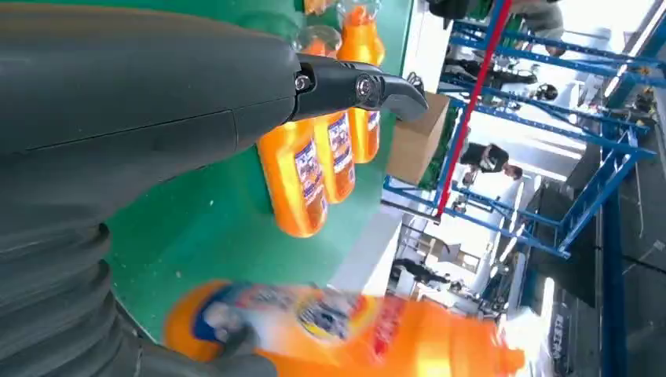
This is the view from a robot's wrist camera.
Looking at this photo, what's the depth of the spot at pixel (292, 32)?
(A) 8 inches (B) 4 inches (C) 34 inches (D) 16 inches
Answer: D
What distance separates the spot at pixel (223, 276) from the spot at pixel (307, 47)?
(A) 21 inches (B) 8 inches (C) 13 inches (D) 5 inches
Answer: C
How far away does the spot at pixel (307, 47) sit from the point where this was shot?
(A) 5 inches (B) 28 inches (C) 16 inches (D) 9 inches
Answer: C
